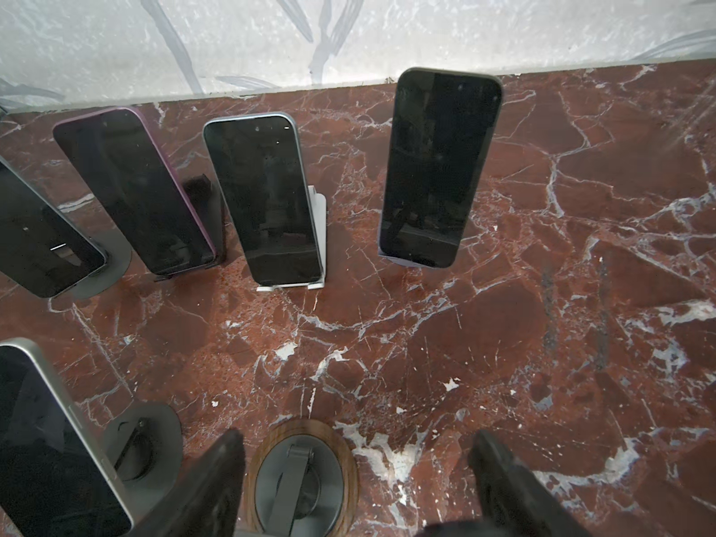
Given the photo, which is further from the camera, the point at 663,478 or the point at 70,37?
the point at 70,37

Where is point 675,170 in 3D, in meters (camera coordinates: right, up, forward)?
(0.353, 0.102, 0.343)

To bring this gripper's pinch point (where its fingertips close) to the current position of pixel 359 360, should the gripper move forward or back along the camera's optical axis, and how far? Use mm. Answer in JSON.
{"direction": "forward", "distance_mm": 193}

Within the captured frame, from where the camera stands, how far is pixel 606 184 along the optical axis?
1.129 ft

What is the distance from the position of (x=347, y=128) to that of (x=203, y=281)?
0.264m

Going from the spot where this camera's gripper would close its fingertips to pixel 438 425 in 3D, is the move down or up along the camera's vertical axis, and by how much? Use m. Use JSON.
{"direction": "down", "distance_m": 0.074}

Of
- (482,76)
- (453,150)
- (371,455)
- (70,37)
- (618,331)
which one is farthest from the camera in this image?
(70,37)

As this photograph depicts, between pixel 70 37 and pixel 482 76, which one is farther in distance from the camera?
pixel 70 37

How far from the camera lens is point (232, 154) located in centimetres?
23.3

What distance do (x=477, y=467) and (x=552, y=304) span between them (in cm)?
26.2

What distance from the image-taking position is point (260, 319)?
0.313 m

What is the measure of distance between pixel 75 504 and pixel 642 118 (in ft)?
2.135

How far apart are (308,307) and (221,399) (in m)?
0.114

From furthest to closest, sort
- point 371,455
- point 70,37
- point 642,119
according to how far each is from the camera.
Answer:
point 70,37 → point 642,119 → point 371,455

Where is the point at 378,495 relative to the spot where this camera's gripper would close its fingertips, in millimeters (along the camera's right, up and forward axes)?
(19, -119, 148)

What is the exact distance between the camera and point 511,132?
38.8 centimetres

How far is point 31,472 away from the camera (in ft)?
0.618

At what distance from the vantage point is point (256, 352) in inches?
11.76

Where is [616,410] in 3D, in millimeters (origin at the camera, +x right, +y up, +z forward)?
(213, -109, 252)

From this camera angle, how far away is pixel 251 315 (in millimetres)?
316

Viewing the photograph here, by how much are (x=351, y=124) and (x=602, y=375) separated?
0.386 metres

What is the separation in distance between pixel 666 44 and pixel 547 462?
556 mm

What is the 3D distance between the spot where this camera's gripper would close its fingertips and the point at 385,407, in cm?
18.7

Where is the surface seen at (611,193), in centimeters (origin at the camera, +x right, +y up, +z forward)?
(27.9, 7.7, 33.8)

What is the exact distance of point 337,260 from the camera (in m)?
0.334

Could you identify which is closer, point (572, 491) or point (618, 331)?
point (572, 491)

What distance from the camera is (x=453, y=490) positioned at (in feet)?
0.782
